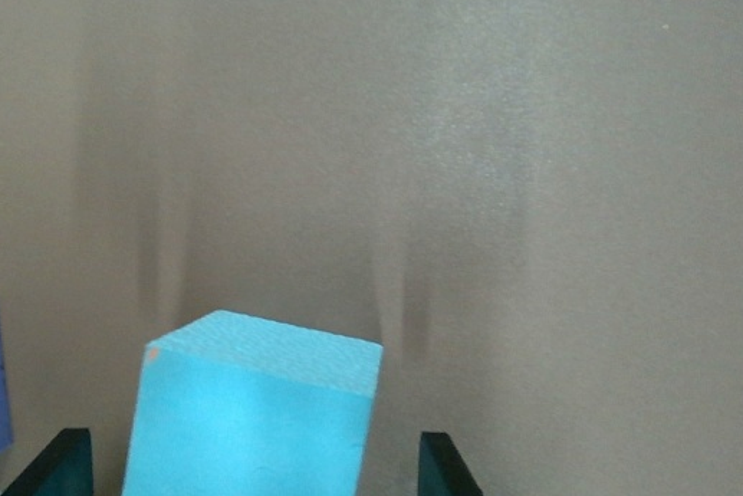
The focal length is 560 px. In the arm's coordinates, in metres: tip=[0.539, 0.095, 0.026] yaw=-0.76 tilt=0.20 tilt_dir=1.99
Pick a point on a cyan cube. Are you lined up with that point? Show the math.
Cyan cube: at (245, 466)
Spot straight below the gripper: (256, 459)
Gap right in the image ≈ 0.004 m
Gap up in the image ≈ 0.009 m
Image right, in the arm's axes = (cos(yaw), sin(yaw)) = (cos(-0.76), sin(-0.76)) = (0.725, -0.689)
Image up, in the arm's axes = (-sin(yaw), cos(yaw)) = (0.689, 0.725)
Move = gap right × image right + gap up × image up = 0.004 × (0.725, -0.689) + 0.009 × (0.689, 0.725) = (0.009, 0.004) m
Goal = tip + move = (0.539, 0.095) + (0.009, 0.004) = (0.548, 0.099) m
Distance to move = √(0.009² + 0.004²) = 0.010 m
Lined up (within 0.02 m)? 0.010 < 0.02, so yes
